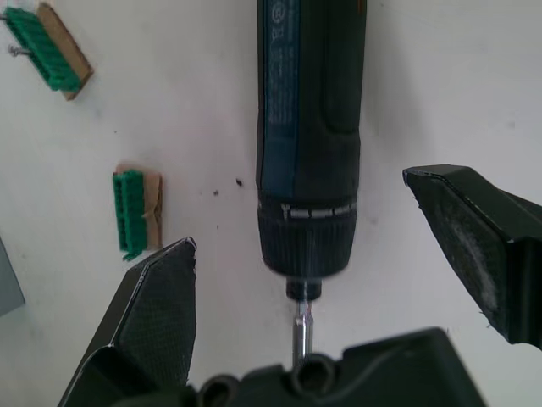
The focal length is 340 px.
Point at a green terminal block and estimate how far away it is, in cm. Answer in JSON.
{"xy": [129, 186], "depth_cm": 18.7}
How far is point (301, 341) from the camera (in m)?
0.132
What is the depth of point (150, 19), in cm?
16.7
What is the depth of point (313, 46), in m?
0.107
